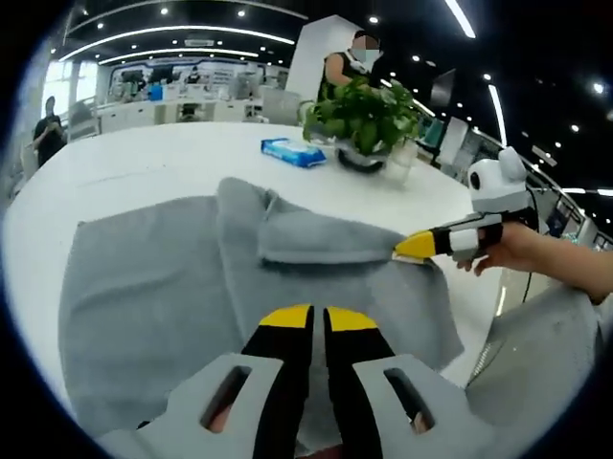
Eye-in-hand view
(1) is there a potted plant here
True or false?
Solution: True
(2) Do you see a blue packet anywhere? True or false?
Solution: True
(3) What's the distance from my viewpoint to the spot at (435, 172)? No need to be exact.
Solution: 1102 mm
